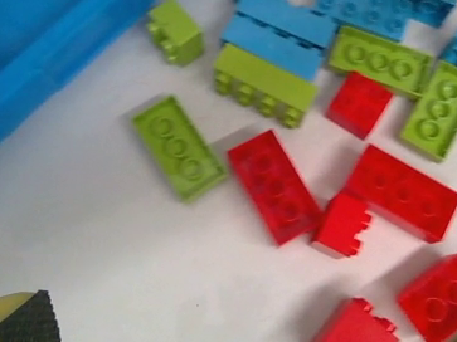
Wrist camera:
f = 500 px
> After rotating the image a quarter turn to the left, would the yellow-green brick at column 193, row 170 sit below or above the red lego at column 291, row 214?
below
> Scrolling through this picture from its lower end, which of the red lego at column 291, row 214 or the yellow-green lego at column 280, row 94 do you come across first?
the red lego
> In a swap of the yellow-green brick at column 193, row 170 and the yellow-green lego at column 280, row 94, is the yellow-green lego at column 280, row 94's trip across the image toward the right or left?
left
